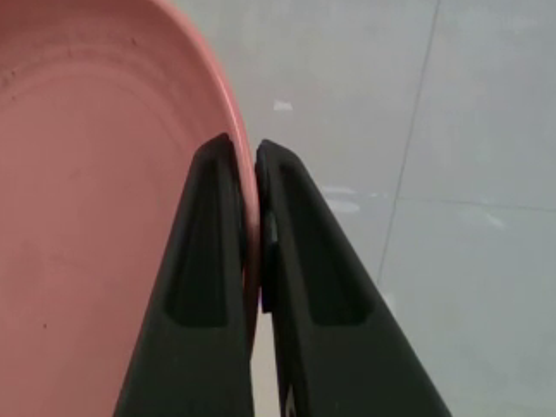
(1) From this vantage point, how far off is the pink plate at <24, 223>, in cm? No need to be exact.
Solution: About 15cm from the camera.
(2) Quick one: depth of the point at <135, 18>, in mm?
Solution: About 137mm.
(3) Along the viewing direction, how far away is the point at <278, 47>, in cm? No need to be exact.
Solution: It's 67cm away.
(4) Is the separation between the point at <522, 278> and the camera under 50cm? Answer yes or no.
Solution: no
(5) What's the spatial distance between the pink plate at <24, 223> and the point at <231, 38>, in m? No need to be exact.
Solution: Roughly 0.55m in a straight line.
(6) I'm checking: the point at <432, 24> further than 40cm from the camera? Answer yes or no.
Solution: yes
